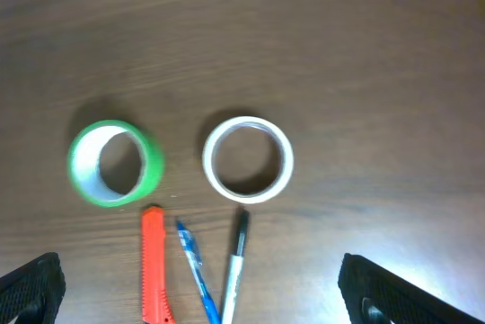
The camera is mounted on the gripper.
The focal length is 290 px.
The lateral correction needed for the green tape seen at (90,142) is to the left.
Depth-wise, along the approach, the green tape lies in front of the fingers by 228 mm.
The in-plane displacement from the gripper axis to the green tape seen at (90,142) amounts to 127 mm to the left and 44 mm down.
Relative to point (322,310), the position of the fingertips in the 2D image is higher.
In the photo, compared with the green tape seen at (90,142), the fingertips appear lower.
